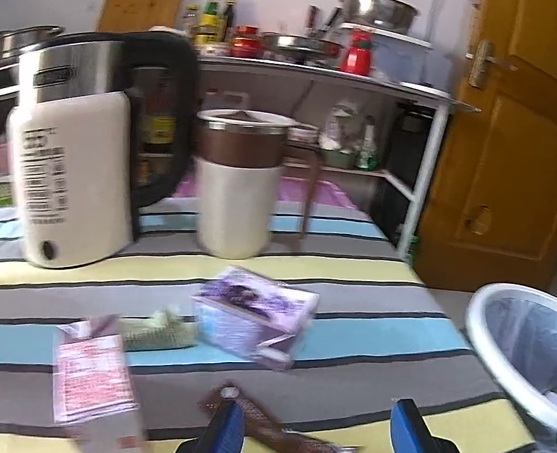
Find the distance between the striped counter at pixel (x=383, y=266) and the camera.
about 382 mm
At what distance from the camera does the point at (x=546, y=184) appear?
about 1175 mm
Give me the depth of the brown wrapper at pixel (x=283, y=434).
about 176 mm
